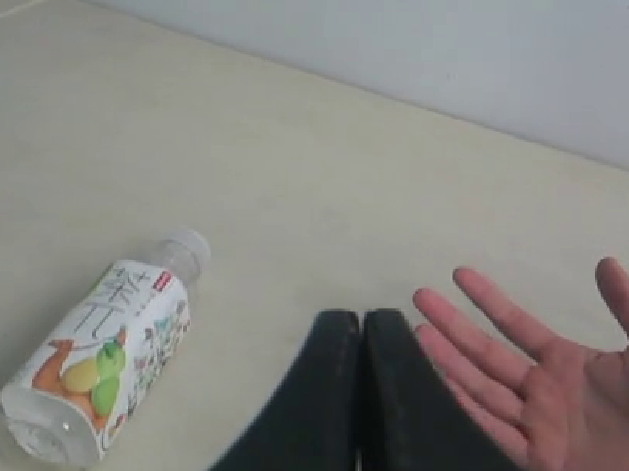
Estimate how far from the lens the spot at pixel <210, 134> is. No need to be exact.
77 cm

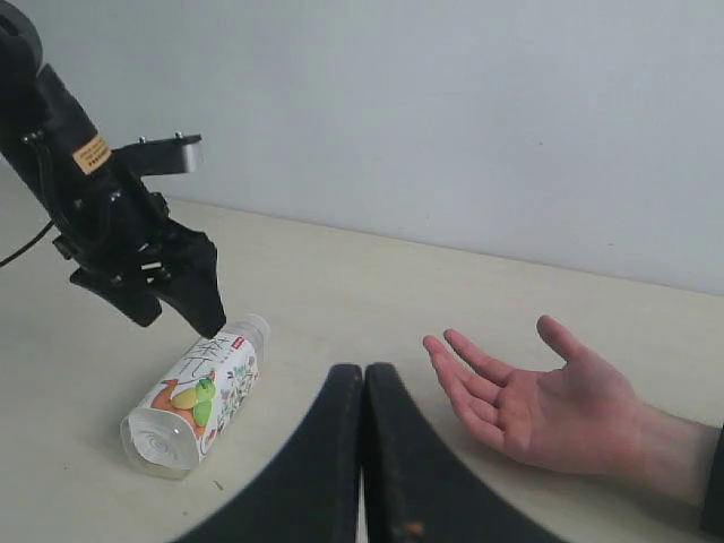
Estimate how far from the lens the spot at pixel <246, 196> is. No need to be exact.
100 cm

